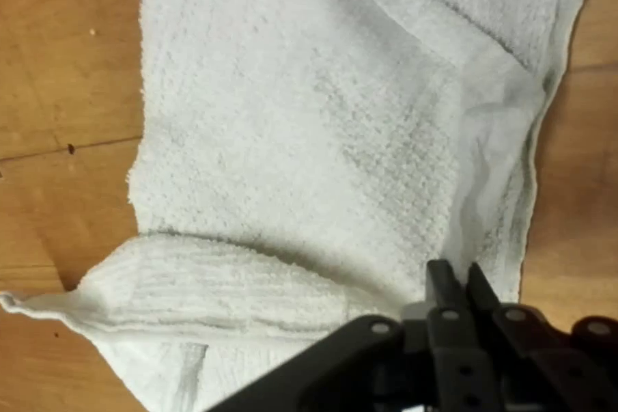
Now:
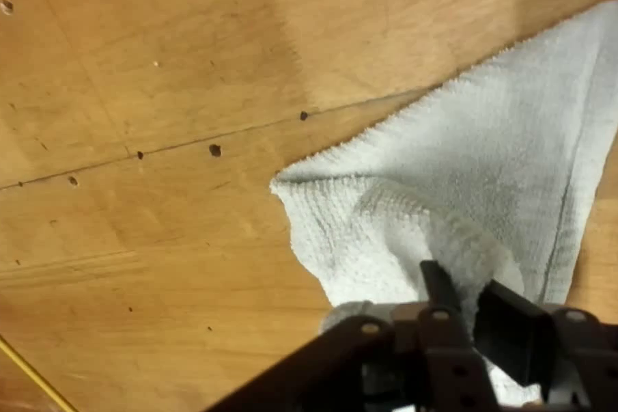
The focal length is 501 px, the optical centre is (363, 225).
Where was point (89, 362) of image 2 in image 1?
[12, 388]
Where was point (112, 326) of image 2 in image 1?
[36, 351]
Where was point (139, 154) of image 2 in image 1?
[70, 148]
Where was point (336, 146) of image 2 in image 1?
hidden
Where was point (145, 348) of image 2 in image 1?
[70, 383]
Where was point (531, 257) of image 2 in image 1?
hidden
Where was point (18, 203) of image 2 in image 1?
out of view
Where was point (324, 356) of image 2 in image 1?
on the gripper
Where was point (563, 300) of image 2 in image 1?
out of view
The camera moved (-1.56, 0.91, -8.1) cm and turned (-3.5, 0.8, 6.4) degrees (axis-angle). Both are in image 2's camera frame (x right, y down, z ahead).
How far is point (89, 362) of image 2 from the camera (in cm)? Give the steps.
Same point in image 1: (12, 388)
Lens distortion: small
Corrected for the turn = (12, 388) rotated by (3.5, -0.8, -6.4) degrees = (27, 394)
Parallax in x = 27 − 89 = -62 px
Pixels from centre = 27 − 363 = -336 px
Depth = (focal length × move right − pixels from centre × move ahead) / parallax = (501 × (-1.56) − (-336) × (-8.1)) / (-62) = (-781.56 − 2721.6) / (-62) = -3503.16 / (-62) = 56.5 cm
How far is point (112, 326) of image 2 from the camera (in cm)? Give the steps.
Same point in image 1: (36, 351)
Lens distortion: small
Corrected for the turn = (36, 351) rotated by (3.5, -0.8, -6.4) degrees = (45, 356)
Parallax in x = 45 − 112 = -67 px
Pixels from centre = 45 − 363 = -318 px
Depth = (focal length × move right − pixels from centre × move ahead) / parallax = (501 × (-1.56) − (-318) × (-8.1)) / (-67) = (-781.56 − 2575.8) / (-67) = -3357.36 / (-67) = 50.1 cm
